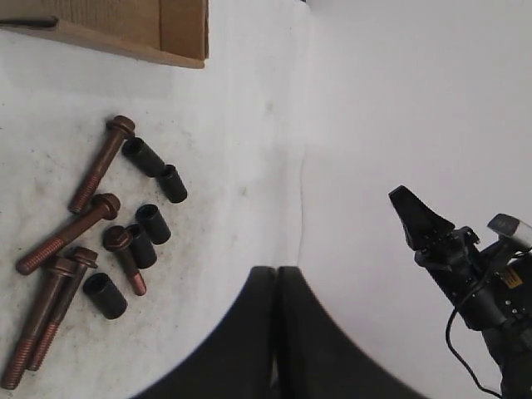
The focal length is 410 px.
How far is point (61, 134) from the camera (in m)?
0.25
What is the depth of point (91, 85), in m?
0.27
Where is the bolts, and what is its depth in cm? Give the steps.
Location: (99, 166)
Edge pixels: (82, 211), (125, 117)
Apparent size = √((125 - 82)² + (211 - 117)²) = 103 px
Physical size ≈ 7.0 cm
Depth = focal length × physical size / apparent size = 410 × 7.0 / 103 = 27.9 cm
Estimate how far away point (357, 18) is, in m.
0.71
